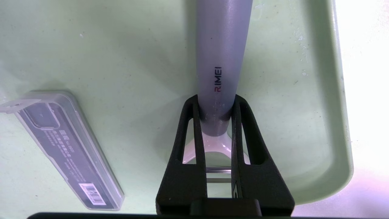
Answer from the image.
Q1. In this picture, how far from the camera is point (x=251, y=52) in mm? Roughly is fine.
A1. 101

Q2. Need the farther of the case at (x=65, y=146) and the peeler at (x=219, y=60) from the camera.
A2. case

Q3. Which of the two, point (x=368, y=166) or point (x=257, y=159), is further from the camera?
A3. point (x=368, y=166)

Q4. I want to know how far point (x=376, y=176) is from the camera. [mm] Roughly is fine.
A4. 151

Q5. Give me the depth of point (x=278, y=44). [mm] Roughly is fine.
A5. 98

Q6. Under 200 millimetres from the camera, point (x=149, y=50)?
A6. Yes

